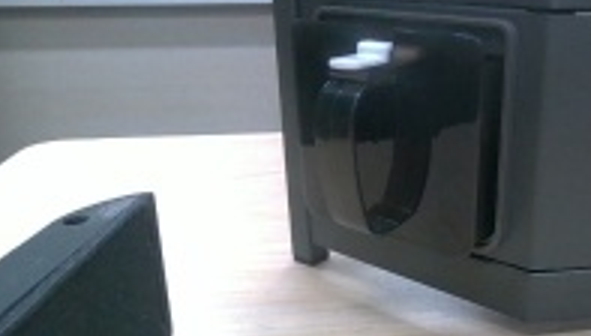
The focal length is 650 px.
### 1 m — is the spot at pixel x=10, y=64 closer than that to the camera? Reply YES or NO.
NO

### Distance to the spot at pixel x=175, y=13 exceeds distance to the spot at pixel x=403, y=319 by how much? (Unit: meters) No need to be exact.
1.3 m

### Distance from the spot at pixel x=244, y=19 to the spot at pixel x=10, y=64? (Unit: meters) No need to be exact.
0.5 m

